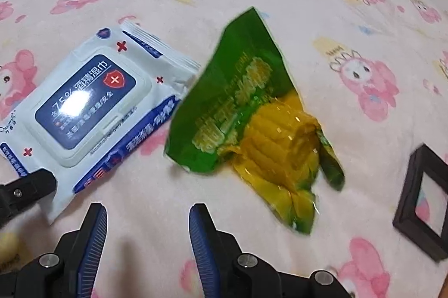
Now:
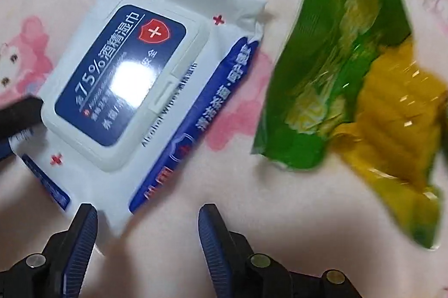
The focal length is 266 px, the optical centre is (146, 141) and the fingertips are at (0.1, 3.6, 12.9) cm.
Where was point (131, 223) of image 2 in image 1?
[75, 201]
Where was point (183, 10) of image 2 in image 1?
[137, 68]
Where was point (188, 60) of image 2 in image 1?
[132, 104]
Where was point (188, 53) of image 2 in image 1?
[133, 99]
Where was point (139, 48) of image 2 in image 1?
[102, 88]
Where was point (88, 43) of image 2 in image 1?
[66, 76]
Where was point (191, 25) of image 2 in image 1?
[140, 80]
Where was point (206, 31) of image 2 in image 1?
[149, 86]
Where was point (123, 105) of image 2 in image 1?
[83, 124]
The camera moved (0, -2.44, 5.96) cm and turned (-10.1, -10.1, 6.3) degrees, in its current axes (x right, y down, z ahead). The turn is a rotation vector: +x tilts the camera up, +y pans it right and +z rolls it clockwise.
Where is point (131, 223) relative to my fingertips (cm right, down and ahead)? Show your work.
Match in image 1: (75, 201)
Lens distortion: small
Corrected for the turn = (75, 201) rotated by (10.1, 10.1, -6.3) degrees = (129, 157)
Parallax in y = 157 - 223 = -66 px
Pixels from centre = 157 - 141 = 16 px
Depth = (focal length * move down - pixels from centre * move ahead) / parallax = (266 * (-2.44) - 16 * 5.96) / (-66) = (-649.04 - 95.36) / (-66) = -744.4 / (-66) = 11.3 cm
Right of the camera = (x - centre x) * depth / focal length = (131 - 146) * 11.3 / 266 = -0.6 cm
Down from the camera = (y - centre y) * depth / focal length = (223 - 141) * 11.3 / 266 = 3.5 cm
From the fingertips = (right, down, depth) - fingertips = (-0.6, 3.5, 11.3) - (0.1, 3.6, 12.9) = (-0.7, -0.1, -1.6) cm
Between the fingers? yes
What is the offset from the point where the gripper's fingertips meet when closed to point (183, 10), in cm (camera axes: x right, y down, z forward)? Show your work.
Match in image 1: (137, 68)
Lens distortion: too large to triangulate
Depth by eye: about 12.7 cm
Right of the camera: about 1.9 cm
Down from the camera: about -6.9 cm
From the fingertips = (right, down, depth) - fingertips = (1.9, -6.9, 12.7) - (0.1, 3.6, 12.9) = (1.8, -10.5, -0.2) cm
Between the fingers? no
